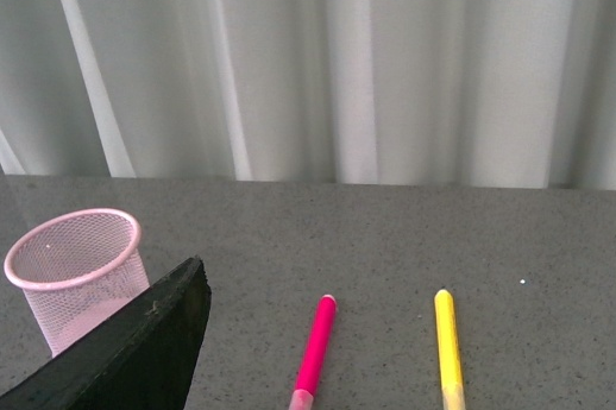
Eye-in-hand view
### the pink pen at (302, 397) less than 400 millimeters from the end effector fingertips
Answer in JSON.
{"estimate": true}

